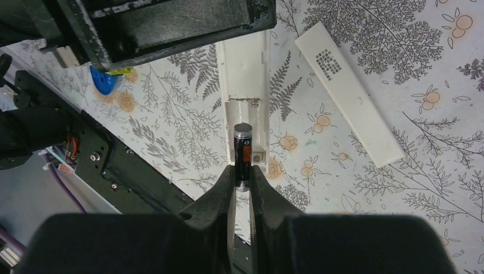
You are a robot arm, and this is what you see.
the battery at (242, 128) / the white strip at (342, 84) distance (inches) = 5.8
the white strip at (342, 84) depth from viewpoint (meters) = 0.234
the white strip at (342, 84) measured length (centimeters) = 15.0
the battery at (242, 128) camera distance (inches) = 5.1
